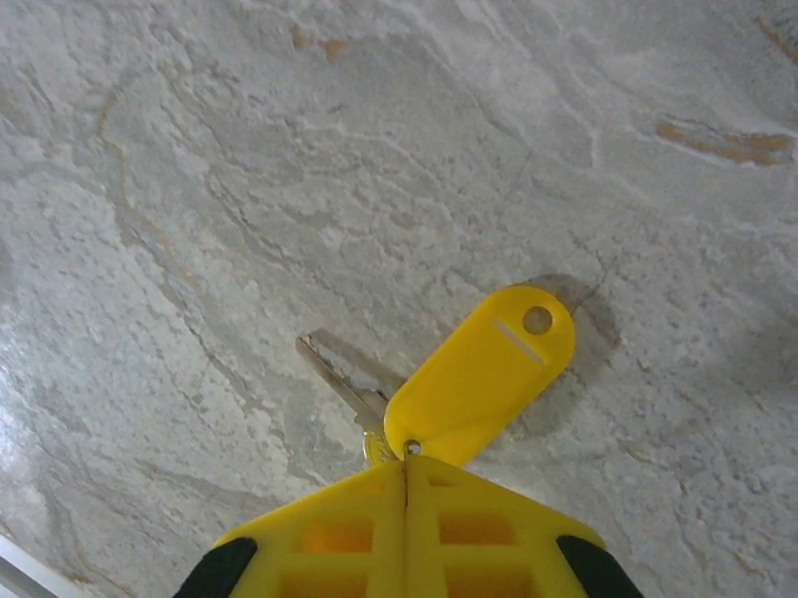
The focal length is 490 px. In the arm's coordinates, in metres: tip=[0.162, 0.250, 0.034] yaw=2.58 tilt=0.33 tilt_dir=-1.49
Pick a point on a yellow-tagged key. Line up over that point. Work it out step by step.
Yellow-tagged key: pixel (511, 348)
Going straight down, the gripper lands at: (417, 450)
Error right in the image ≈ 0.019 m
Error up in the image ≈ 0.024 m
Image right, in the arm's axes = (cos(yaw), sin(yaw)) = (cos(2.58), sin(2.58)) = (-0.846, 0.533)
Image up, in the arm's axes = (-sin(yaw), cos(yaw)) = (-0.533, -0.846)
Move = error right × image right + error up × image up = 0.019 × (-0.846, 0.533) + 0.024 × (-0.533, -0.846) = (-0.029, -0.010) m
Target = tip + move = (0.162, 0.250) + (-0.029, -0.010) = (0.133, 0.240) m
Length of the move = √((-0.029)² + (-0.010)²) = 0.031 m
Lined up to begin with (within 0.02 m)? 0.031 ≥ 0.02, so no
